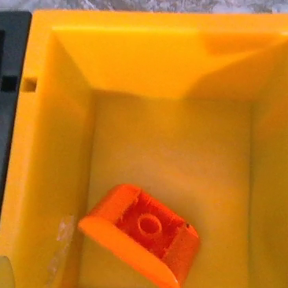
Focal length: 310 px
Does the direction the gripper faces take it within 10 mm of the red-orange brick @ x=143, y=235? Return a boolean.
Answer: false
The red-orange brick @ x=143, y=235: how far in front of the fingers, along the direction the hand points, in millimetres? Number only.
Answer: 47
